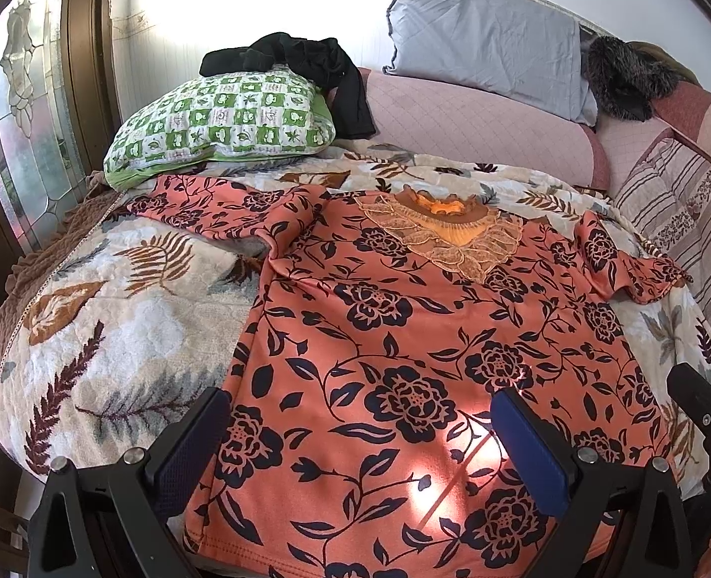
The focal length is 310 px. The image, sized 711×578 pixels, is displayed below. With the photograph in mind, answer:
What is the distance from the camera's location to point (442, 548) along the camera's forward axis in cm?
15.6

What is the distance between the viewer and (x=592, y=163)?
1.962 ft

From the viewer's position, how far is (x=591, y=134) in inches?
24.53

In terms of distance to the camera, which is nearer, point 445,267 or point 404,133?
point 445,267

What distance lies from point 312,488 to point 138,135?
2.183 feet

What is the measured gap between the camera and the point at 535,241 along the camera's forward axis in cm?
45.2

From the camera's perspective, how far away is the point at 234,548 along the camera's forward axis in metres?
0.154

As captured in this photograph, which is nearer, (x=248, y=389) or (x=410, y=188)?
(x=248, y=389)

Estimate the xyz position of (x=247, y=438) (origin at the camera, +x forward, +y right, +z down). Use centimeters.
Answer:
(20.8, -8.4, 11.6)

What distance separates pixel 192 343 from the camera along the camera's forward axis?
0.884 ft

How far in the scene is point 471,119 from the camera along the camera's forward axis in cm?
61.0

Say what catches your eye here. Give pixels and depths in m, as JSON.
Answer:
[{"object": "leaf-print blanket", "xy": [108, 318], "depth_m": 0.282}, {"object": "green checked pillow", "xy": [219, 117], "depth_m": 0.480}]

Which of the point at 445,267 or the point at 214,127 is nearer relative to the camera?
the point at 445,267

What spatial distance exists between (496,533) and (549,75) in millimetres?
988

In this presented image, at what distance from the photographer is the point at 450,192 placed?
0.538 meters

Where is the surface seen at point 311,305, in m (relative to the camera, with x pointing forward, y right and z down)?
(0.311, -0.045, 0.016)

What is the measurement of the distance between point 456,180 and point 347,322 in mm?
435

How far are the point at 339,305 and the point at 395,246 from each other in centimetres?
13.7
